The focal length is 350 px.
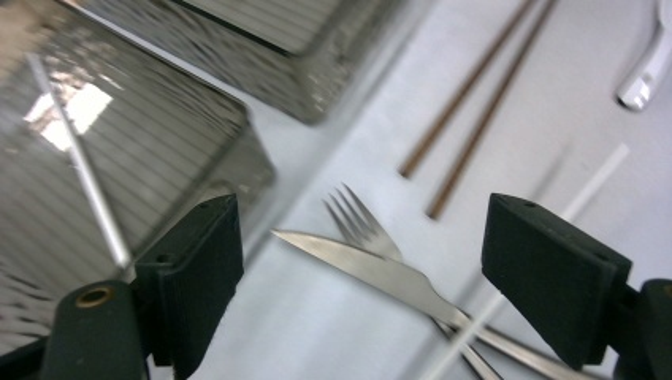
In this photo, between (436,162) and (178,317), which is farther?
(436,162)

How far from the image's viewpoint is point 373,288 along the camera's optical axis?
0.212 m

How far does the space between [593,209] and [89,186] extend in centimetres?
34.0

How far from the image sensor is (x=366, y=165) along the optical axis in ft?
0.778

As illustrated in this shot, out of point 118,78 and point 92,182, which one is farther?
point 118,78

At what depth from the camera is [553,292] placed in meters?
0.075

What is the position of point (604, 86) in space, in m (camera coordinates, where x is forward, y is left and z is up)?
(0.247, -0.195, 0.076)

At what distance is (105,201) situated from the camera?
0.235 metres

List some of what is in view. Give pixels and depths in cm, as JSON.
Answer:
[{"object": "fork", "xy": [360, 220], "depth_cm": 22.5}, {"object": "knife", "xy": [373, 274], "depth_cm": 20.7}]

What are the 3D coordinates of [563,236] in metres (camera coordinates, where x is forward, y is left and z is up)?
(0.073, -0.049, -0.010)

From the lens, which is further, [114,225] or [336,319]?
[114,225]

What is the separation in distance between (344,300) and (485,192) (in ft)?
0.381

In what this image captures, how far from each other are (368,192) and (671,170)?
0.200m

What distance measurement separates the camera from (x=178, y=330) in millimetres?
66

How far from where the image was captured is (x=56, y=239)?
0.229 m

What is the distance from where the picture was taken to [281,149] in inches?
9.58

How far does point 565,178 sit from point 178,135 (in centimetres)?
27.0

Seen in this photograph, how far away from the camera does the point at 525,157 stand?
9.19 inches
